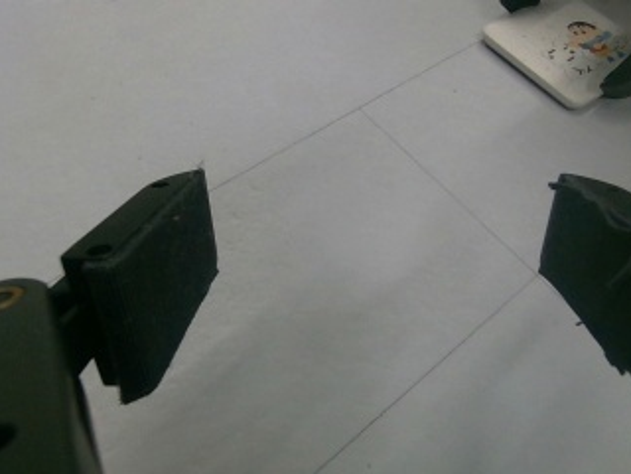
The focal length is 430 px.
Query: what is distance of point (x=511, y=344) to the camera
Use inches. A rough figure will do.
Result: About 5 inches from the camera.
Query: Tell me how far into the scene the tile at (x=559, y=50) sits, measured from the camera. Use inches. A rough figure will do.
Result: The camera is 7 inches from the tile at (x=559, y=50).
Query: the depth at point (x=568, y=287)? Use inches. A rough figure will do.
Result: Depth: 3 inches.
Query: What's the distance from my viewpoint to point (x=211, y=158)? Use inches. A rough figure will do.
Result: About 6 inches from the camera.
Query: Is point (x=415, y=320) more than 3 inches from where the picture was taken? True or false?
Result: true
